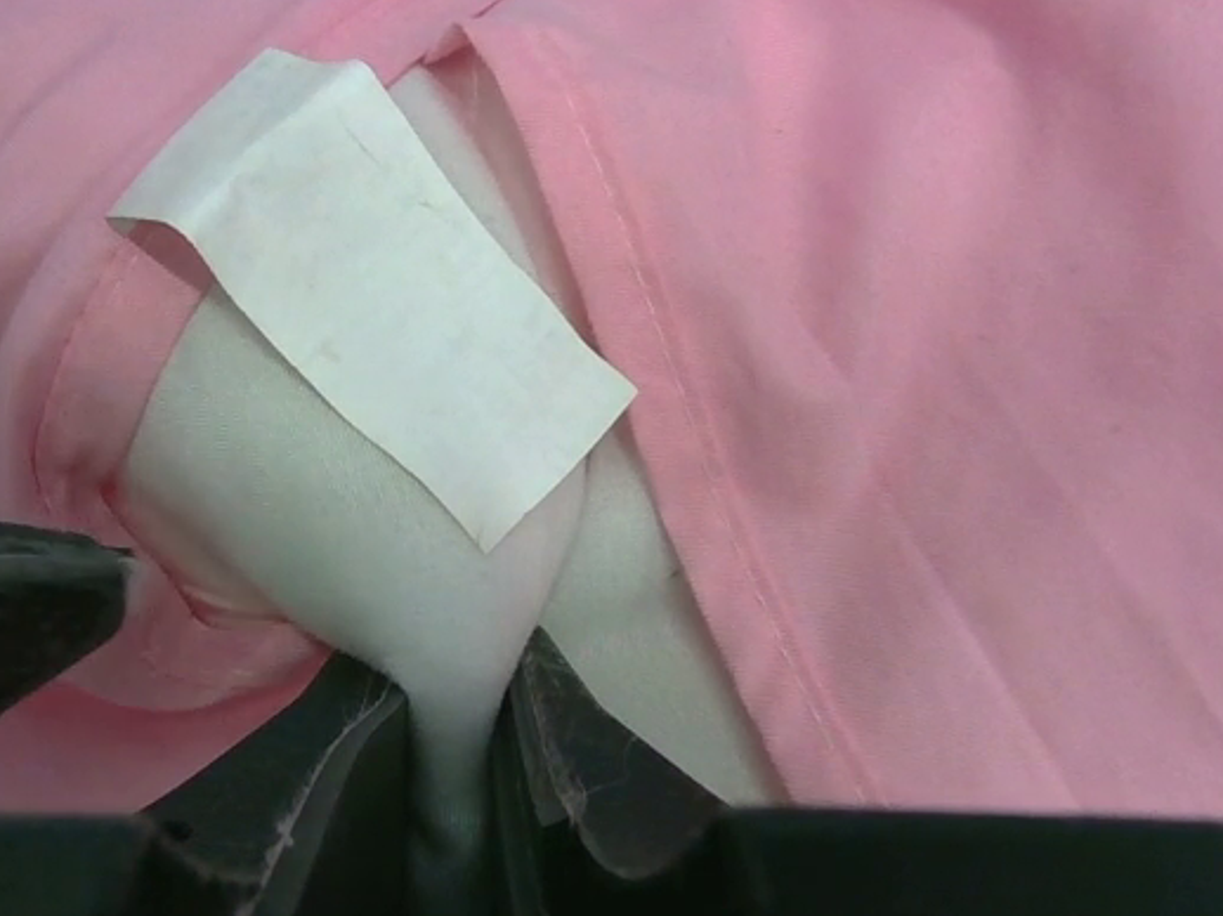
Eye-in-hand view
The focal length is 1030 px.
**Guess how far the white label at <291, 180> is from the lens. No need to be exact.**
11 cm

